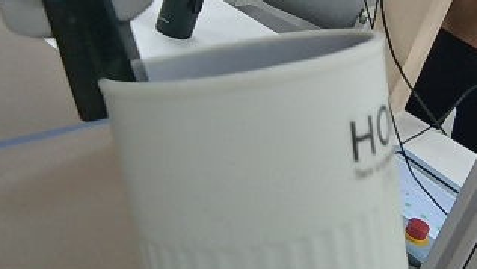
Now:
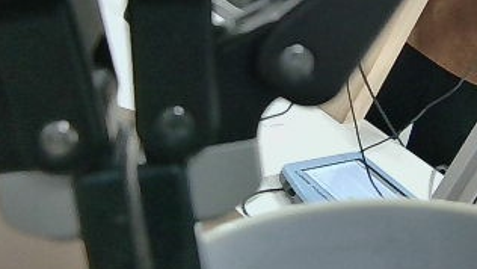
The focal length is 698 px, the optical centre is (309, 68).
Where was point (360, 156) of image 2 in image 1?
[399, 148]
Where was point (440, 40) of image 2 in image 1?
[475, 22]
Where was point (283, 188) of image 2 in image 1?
hidden
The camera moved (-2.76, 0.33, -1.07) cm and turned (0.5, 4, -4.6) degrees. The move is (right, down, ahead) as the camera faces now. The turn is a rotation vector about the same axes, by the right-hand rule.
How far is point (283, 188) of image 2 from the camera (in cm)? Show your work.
Match in image 1: hidden, so can't triangulate
Depth ≈ 99.9 cm
